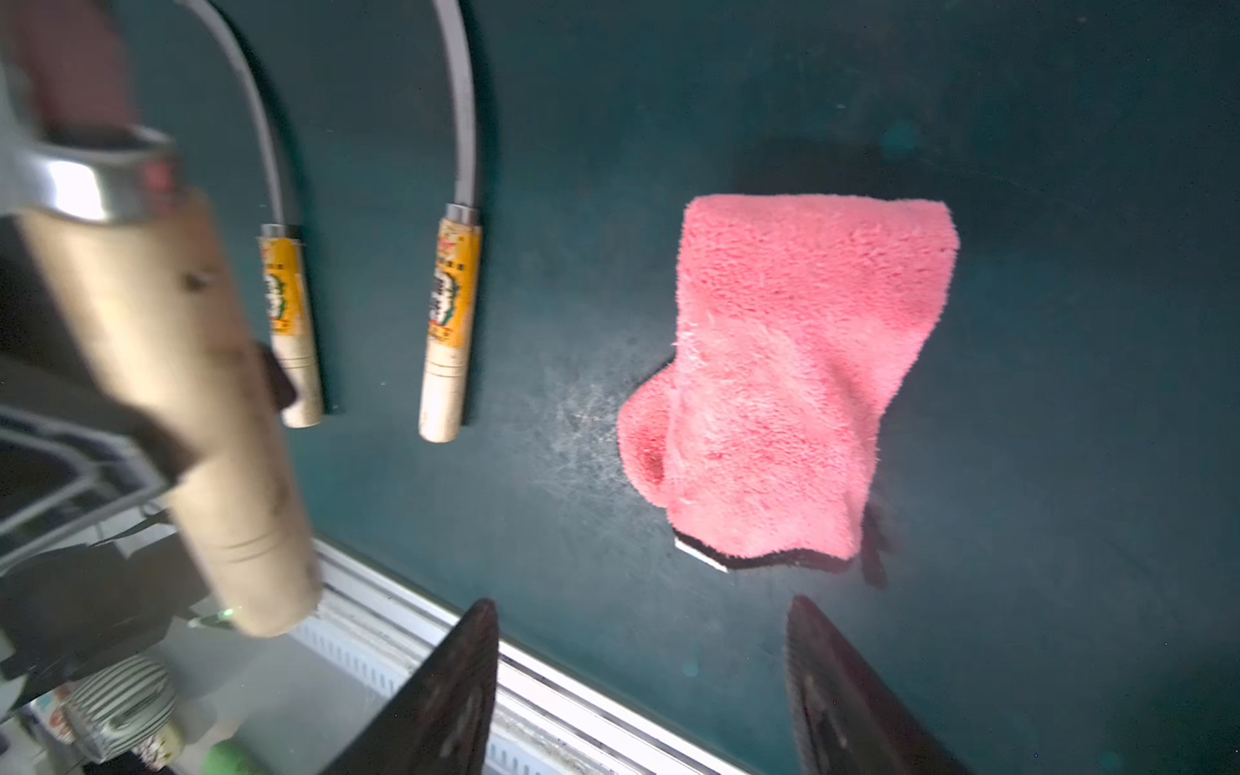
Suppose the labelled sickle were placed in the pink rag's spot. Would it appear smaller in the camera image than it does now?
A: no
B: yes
A
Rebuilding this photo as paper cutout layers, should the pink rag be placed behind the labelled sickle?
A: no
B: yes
A
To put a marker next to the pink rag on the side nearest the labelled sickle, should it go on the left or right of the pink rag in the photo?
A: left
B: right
A
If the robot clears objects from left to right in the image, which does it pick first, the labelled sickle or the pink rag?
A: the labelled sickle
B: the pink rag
A
